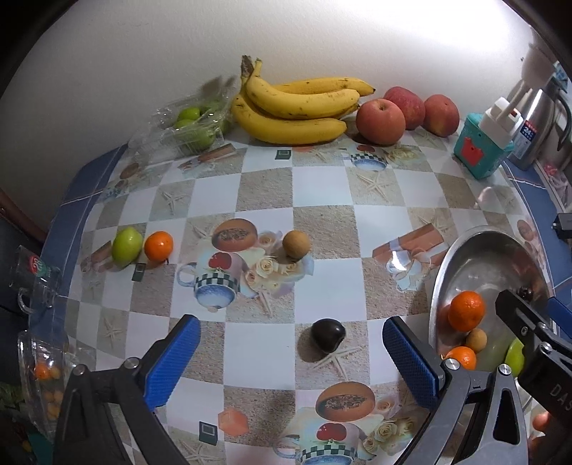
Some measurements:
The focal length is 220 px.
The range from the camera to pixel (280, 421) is 15.2 centimetres.
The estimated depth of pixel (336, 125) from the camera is 26.2 centimetres.
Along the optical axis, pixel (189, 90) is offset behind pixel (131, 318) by 10.6 centimetres.
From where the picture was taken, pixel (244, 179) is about 26.4 centimetres away.
